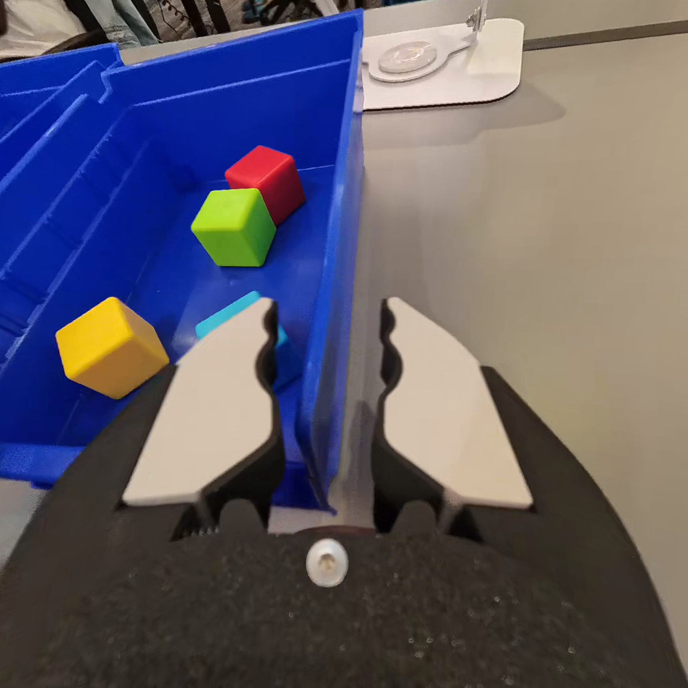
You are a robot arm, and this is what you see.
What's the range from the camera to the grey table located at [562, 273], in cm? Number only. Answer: 21
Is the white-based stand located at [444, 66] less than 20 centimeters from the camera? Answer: no
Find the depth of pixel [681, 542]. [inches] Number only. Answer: 6
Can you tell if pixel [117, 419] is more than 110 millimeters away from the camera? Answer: no
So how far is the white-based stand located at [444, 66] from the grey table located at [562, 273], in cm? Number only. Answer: 28
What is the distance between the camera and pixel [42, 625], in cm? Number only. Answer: 5
